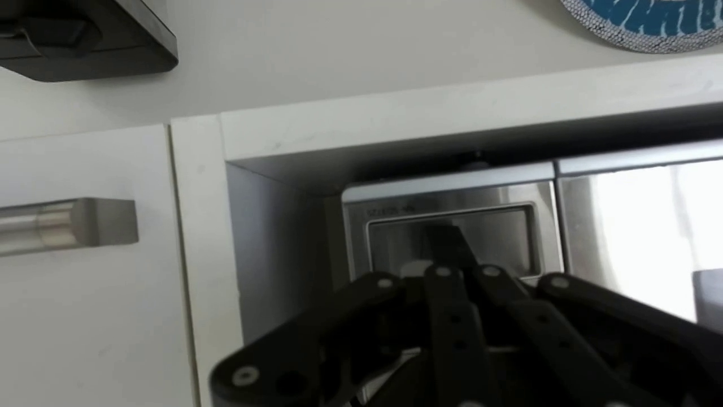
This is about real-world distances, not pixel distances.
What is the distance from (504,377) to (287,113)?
0.113 metres

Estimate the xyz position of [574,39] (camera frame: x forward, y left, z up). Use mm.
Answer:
(536, -270, 214)

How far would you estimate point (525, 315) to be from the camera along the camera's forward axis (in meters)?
0.098

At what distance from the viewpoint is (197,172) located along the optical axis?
0.515 ft

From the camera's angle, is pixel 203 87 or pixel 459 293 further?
pixel 203 87

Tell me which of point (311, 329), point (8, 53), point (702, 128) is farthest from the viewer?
point (8, 53)

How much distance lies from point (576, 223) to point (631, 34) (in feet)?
1.604

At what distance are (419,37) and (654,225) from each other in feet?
1.422

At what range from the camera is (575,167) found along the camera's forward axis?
165 millimetres

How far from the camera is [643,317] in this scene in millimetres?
104

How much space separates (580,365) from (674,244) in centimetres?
11.8

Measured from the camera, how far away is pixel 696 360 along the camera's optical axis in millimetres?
92

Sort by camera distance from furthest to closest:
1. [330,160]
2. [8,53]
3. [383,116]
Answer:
[8,53], [330,160], [383,116]

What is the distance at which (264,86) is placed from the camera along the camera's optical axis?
52.8cm

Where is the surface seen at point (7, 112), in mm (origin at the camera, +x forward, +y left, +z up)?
(522, 450, 115)

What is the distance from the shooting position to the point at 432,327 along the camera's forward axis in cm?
9.3

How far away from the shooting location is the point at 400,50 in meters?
0.533

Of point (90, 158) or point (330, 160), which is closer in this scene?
point (90, 158)

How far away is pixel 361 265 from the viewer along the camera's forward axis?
16.8 centimetres

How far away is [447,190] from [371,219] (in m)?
0.032

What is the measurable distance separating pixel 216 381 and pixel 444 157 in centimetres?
15.1

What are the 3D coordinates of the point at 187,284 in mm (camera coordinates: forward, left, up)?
(161, 69, -31)

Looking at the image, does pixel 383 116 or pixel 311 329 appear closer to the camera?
pixel 311 329
